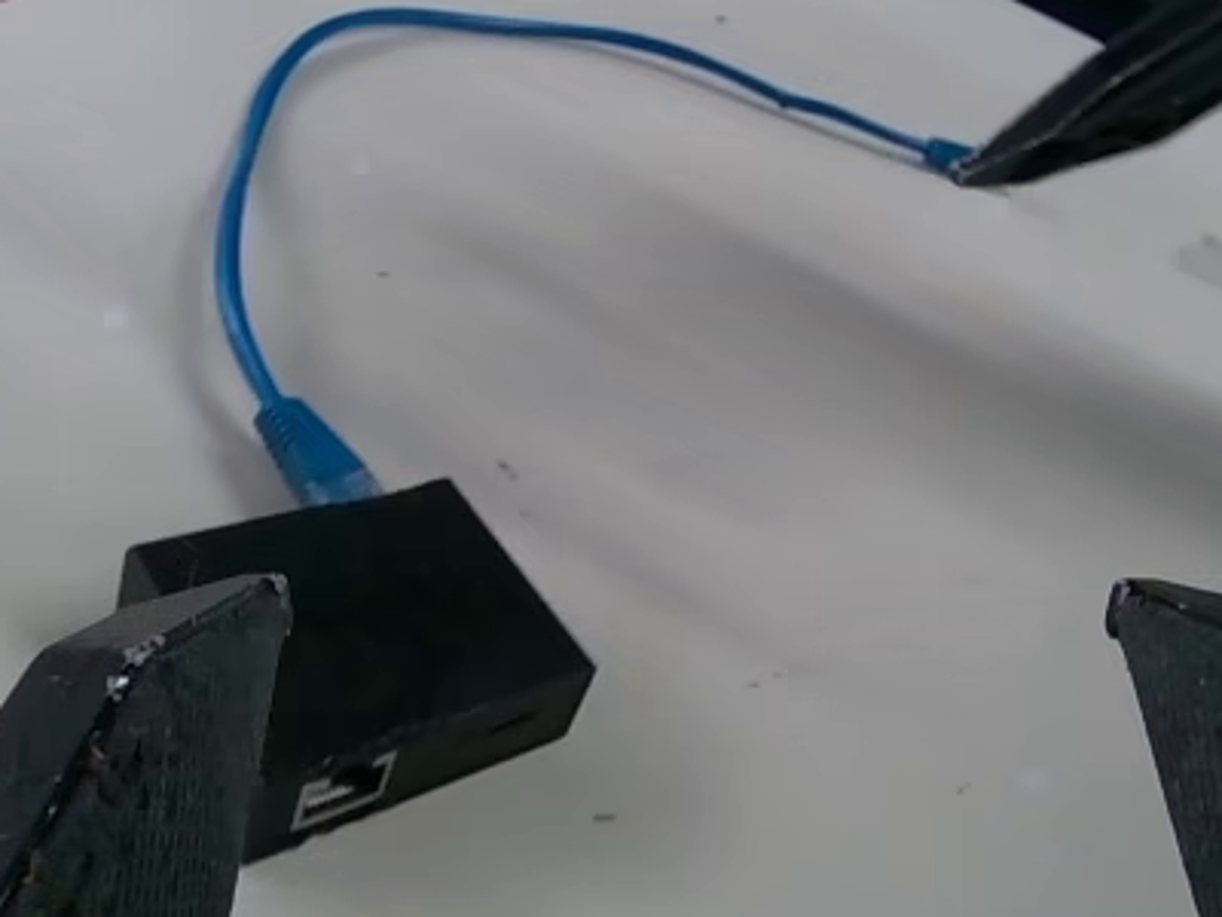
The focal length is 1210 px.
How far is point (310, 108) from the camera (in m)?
0.291
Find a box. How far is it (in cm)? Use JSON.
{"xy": [383, 652], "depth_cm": 16.1}
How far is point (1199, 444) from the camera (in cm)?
32.6
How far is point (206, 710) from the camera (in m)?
0.084
